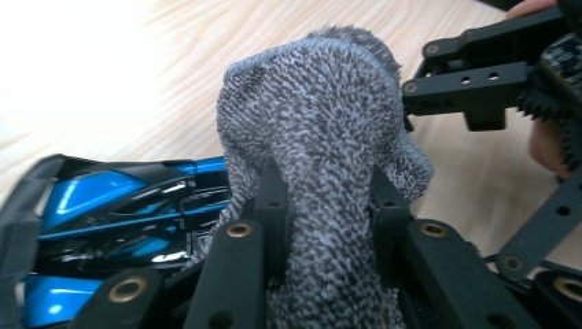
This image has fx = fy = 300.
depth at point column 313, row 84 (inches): 3.5
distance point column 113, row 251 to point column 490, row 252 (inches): 6.8
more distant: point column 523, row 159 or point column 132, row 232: point column 523, row 159
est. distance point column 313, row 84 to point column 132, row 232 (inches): 3.3
